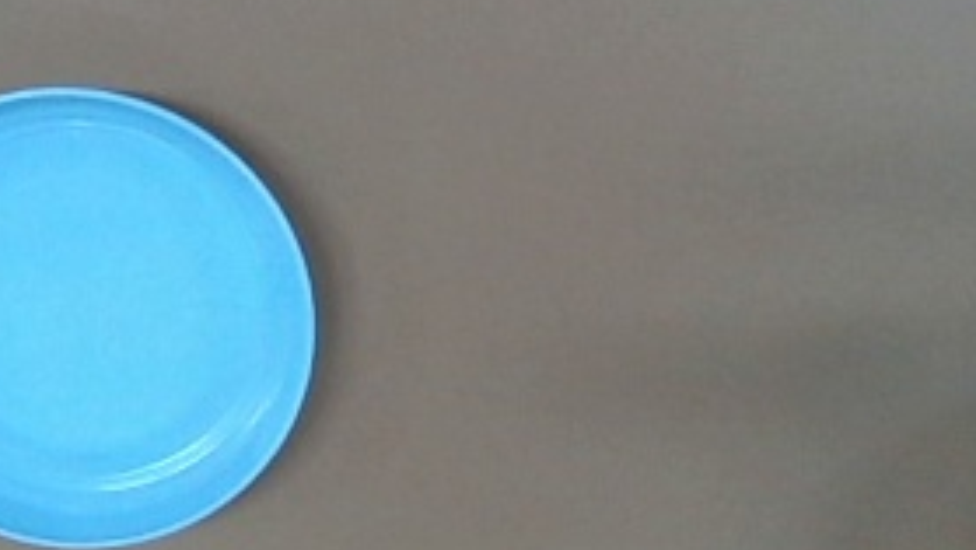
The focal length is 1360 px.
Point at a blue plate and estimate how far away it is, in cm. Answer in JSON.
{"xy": [75, 282], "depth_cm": 56.9}
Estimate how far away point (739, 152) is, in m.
0.556
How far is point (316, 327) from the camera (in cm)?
57.7
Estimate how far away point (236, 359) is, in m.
0.571
